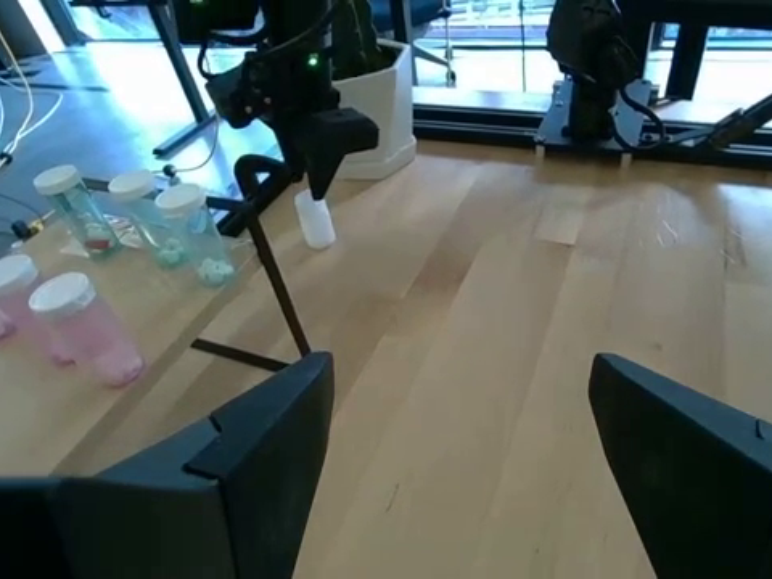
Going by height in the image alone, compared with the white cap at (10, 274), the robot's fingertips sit lower.
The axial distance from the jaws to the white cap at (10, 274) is 5.9 inches.
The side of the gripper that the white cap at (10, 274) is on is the left.
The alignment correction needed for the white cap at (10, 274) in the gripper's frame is 8.4 inches to the left and 0.9 inches down.
